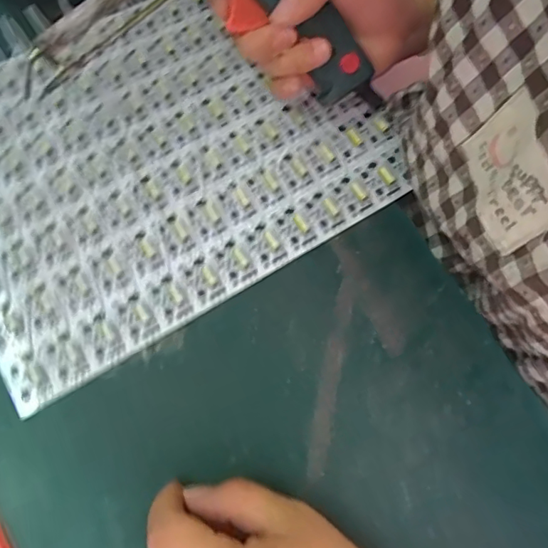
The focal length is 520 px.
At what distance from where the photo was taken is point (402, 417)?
11.32 inches

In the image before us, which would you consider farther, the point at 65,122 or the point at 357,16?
the point at 65,122

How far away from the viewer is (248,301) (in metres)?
0.31

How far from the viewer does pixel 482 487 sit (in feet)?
0.91

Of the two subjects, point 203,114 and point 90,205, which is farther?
point 203,114

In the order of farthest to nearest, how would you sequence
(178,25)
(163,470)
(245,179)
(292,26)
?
(178,25)
(245,179)
(292,26)
(163,470)

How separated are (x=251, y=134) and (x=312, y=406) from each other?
0.602 feet

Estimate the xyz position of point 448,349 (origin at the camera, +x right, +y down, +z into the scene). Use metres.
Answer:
(0.097, 0.042, 0.304)

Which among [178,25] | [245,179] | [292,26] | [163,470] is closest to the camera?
[163,470]

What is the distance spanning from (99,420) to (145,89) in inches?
9.06

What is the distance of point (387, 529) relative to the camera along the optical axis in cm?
26.6

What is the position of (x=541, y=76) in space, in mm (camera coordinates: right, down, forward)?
(106, -79, 215)

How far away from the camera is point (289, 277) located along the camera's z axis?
0.32 metres

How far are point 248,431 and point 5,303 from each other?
159 millimetres

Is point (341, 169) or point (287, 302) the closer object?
point (287, 302)

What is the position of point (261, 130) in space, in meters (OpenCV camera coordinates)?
(-0.009, -0.098, 0.354)

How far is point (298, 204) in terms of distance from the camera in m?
0.34

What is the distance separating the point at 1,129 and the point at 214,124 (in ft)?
0.48

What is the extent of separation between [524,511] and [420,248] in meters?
0.15

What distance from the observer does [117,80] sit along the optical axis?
366 mm

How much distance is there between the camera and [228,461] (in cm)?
27.9

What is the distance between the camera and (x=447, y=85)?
253 millimetres

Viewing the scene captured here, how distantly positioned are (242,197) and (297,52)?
0.09 meters
